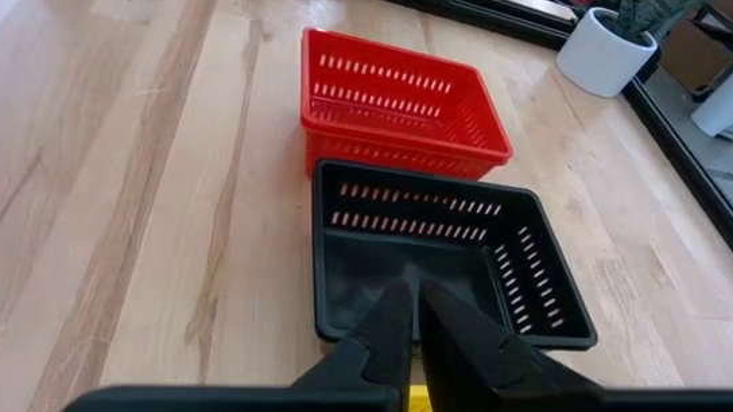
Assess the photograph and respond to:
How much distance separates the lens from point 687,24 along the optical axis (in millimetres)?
3177

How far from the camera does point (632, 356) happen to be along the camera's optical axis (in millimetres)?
306

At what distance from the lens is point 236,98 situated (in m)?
0.356

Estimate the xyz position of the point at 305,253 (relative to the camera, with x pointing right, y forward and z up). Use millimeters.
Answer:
(-39, 280, -31)

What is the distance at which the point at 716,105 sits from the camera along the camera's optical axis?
273.9cm

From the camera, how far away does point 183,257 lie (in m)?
0.253

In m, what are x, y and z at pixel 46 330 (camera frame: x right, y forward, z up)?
(-0.155, 0.208, -0.060)

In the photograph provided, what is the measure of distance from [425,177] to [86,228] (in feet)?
0.659

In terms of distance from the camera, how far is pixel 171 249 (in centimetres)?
25.5

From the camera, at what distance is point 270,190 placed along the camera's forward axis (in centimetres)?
30.5

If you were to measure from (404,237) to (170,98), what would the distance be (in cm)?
20.6

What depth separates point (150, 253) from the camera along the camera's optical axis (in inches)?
9.79

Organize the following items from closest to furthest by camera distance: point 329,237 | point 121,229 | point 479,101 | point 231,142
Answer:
point 121,229 < point 329,237 < point 231,142 < point 479,101

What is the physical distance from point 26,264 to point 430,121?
1.039ft

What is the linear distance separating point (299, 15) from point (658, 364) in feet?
1.507

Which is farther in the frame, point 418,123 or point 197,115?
point 418,123

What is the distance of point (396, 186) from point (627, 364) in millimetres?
208

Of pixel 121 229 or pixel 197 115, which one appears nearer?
pixel 121 229

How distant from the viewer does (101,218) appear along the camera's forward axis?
0.834 ft

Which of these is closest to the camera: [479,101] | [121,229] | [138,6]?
[121,229]

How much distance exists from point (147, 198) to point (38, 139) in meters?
0.081

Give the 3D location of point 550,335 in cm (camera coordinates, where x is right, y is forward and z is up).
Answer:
(10.8, 25.2, -7.7)

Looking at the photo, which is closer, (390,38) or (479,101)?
(479,101)
